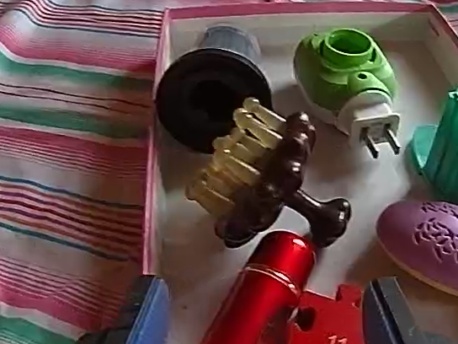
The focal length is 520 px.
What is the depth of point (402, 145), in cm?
28.2
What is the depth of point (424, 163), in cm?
26.5
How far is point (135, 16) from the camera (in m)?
0.381
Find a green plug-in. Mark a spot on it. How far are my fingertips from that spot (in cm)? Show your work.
Where the fingertips would meet: pixel (261, 286), depth ≈ 13.1 cm
Green plug-in: pixel (343, 74), depth ≈ 27.0 cm
Ahead = object depth - fingertip depth = 27.0 - 13.1 = 13.9 cm
Right of the fingertips ≈ 4.4 cm
Down from the fingertips ≈ -7.6 cm
Distance = √(ahead² + right² + down²) = √(13.9² + 4.4² + (-7.6)²) = 16.4 cm
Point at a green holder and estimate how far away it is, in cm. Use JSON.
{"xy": [456, 153], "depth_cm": 23.2}
